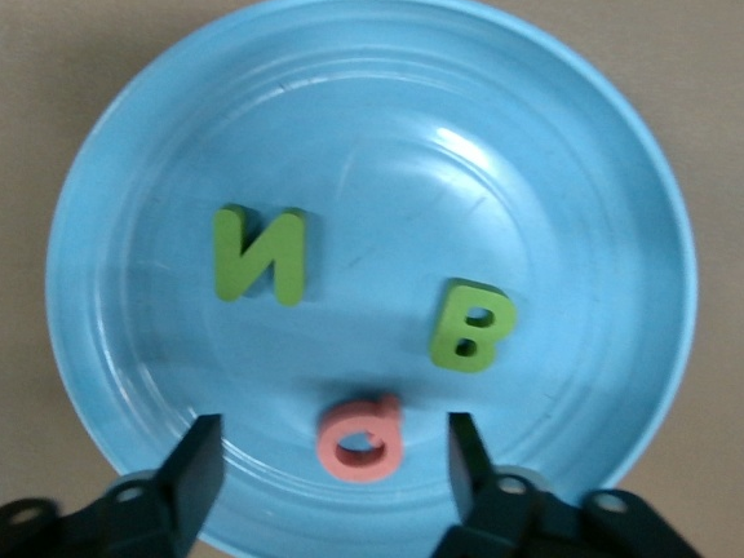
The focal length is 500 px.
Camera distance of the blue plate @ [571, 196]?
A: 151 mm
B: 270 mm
A
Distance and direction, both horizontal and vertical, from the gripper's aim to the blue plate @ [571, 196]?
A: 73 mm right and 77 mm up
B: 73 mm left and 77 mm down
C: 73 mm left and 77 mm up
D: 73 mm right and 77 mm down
A
